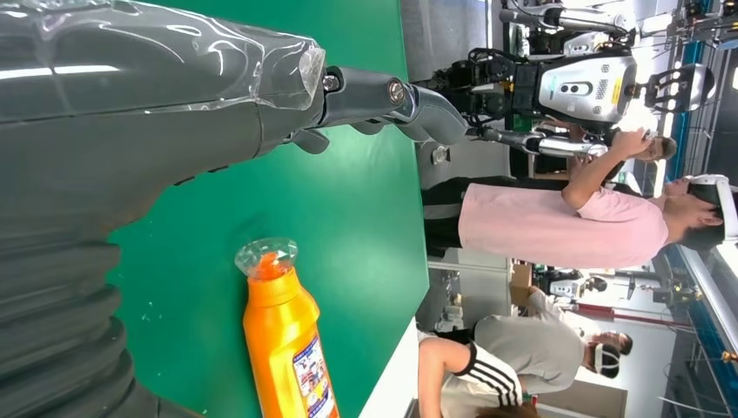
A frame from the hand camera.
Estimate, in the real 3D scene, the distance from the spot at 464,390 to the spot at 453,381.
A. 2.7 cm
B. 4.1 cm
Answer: B.
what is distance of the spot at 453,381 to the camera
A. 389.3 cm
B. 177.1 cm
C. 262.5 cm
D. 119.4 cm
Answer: D.
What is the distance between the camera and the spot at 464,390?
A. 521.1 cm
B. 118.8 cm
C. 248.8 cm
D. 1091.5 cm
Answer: B.
